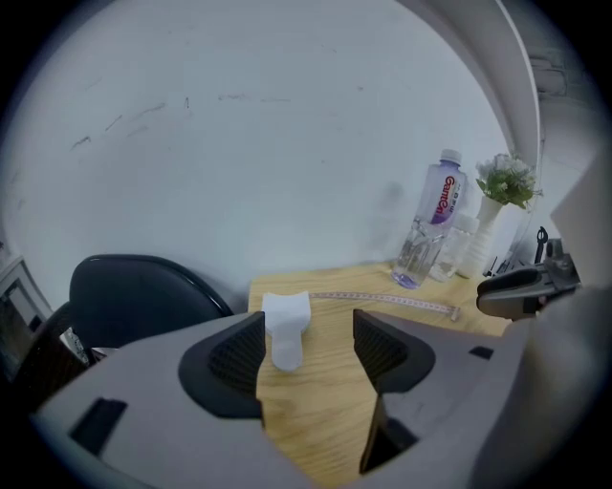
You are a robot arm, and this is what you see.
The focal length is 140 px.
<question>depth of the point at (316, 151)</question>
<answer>approximately 16.8 centimetres</answer>
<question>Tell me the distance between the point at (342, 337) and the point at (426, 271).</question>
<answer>approximately 18.9 centimetres</answer>
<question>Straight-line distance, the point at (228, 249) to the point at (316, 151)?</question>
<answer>approximately 18.5 centimetres</answer>
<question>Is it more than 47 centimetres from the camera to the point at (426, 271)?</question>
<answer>no</answer>
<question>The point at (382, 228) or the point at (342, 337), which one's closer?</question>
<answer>the point at (342, 337)</answer>
